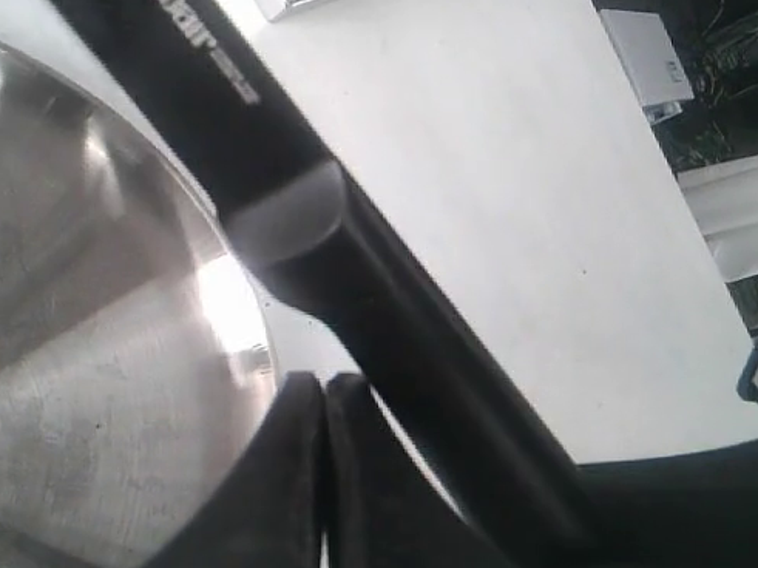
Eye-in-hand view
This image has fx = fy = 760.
**Question:** What's the left-right separation from the fingertips to the wide round shiny steel plate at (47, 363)? I need it in centimeters.
**Answer:** 8.5 centimeters left

